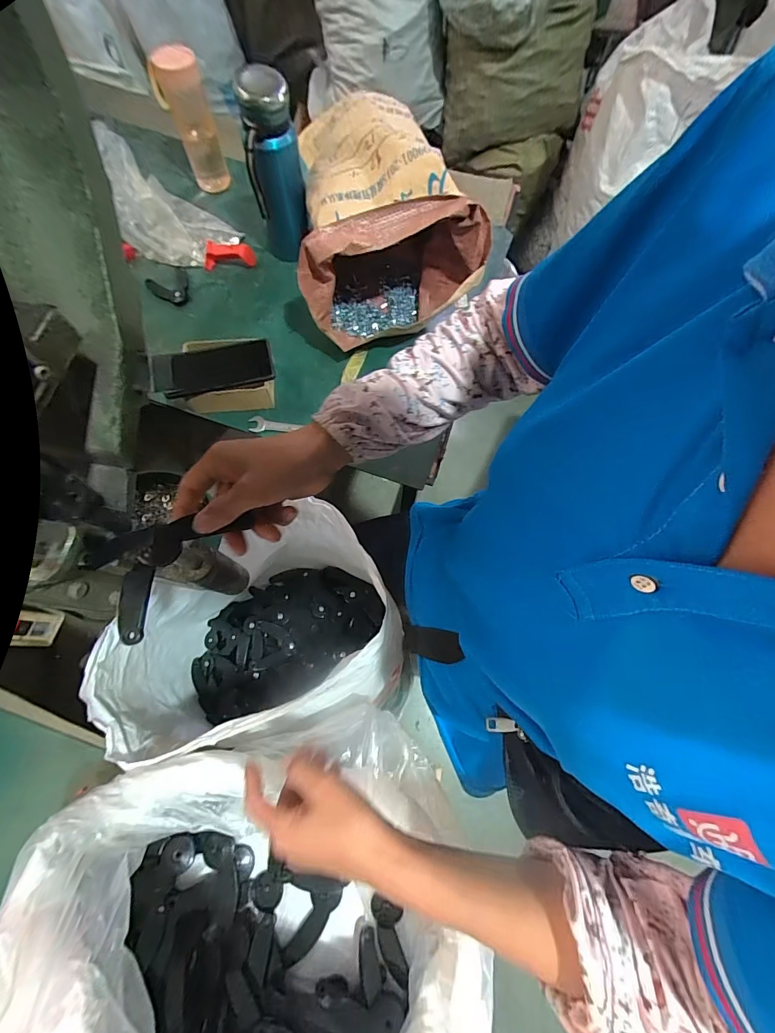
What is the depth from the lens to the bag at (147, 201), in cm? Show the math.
Opposite edges: (91, 121), (239, 243)
True size across the line of sight ≈ 29.7 cm
Apparent size = √((239 − 91)² + (243 − 121)²) = 192 px
Focal length ≈ 400 px
Depth = focal length × true size ÷ apparent size = 400 × 29.7 ÷ 192 = 61.9 cm
